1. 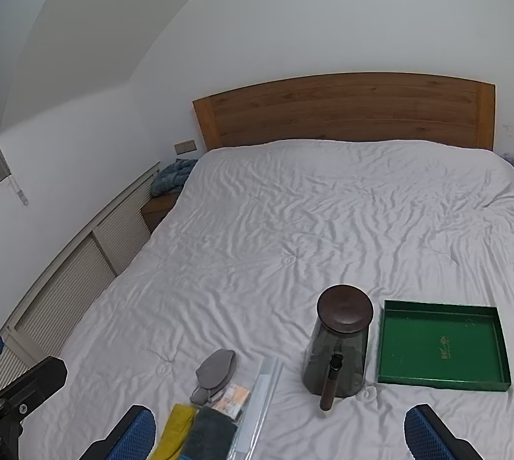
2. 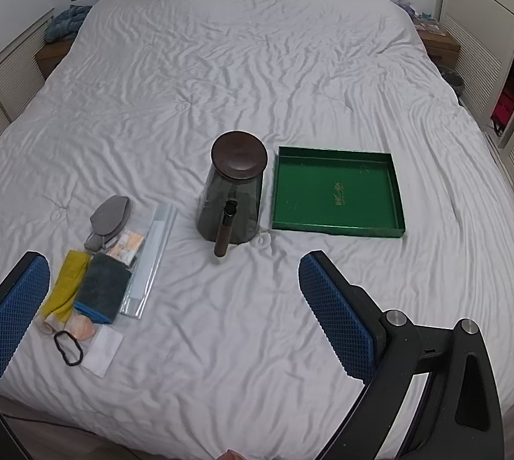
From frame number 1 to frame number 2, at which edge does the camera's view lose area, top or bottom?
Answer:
top
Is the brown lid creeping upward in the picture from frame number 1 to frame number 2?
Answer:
yes
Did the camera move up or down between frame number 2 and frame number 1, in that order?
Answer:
up
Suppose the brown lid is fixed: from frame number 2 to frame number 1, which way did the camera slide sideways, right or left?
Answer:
left
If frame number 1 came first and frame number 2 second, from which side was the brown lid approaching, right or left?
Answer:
right
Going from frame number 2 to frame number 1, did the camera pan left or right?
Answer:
left
